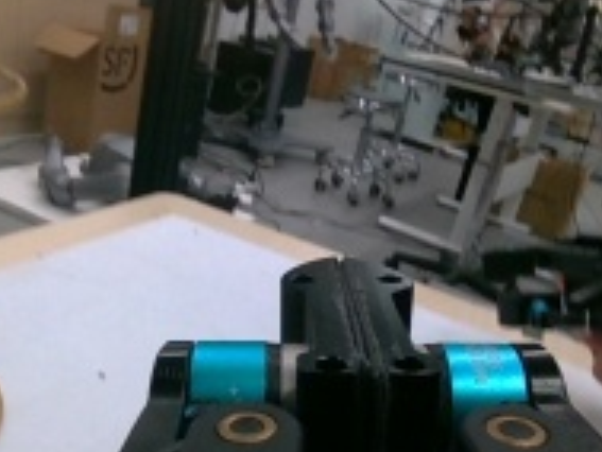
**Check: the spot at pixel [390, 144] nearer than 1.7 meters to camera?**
nope

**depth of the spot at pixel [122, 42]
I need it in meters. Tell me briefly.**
3.00 meters from the camera.

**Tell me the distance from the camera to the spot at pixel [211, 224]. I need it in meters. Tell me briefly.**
It's roughly 0.80 meters from the lens.

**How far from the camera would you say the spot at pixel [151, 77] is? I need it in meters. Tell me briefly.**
The spot at pixel [151, 77] sits about 1.47 meters away.

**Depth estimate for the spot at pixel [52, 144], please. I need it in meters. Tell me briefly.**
About 2.68 meters from the camera.

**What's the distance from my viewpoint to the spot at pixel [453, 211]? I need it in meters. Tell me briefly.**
It's 3.63 meters away.

